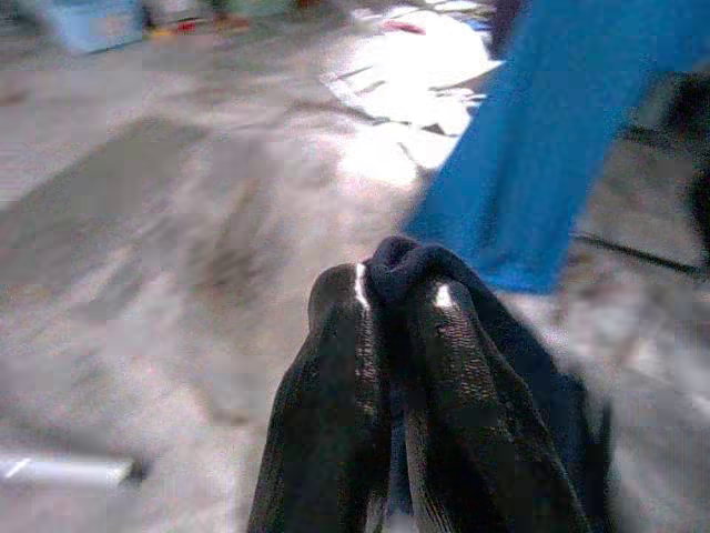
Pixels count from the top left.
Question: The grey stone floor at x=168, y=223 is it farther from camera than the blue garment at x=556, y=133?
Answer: Yes

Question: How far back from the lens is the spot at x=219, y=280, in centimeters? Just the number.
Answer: 96.4

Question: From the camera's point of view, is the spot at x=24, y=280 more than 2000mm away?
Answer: No

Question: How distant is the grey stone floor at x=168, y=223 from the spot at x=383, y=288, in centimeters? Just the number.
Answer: 107.9

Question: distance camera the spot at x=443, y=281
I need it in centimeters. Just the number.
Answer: 8.0

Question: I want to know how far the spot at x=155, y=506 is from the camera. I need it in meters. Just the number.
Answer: 0.681

